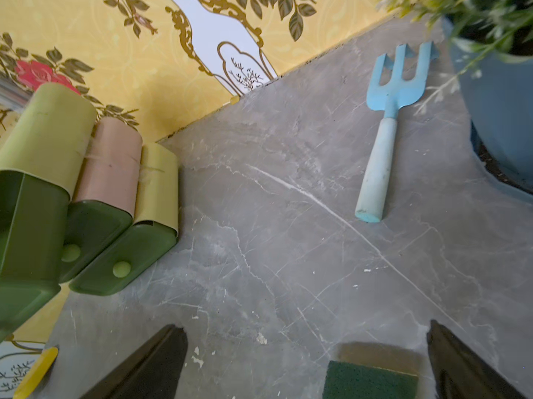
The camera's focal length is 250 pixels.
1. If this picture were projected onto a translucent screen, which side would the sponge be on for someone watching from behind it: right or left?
left
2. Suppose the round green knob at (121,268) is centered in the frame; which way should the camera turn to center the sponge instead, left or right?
right
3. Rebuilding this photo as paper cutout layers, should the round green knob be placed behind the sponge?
yes
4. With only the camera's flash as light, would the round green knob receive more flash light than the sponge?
no
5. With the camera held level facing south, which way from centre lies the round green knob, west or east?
east
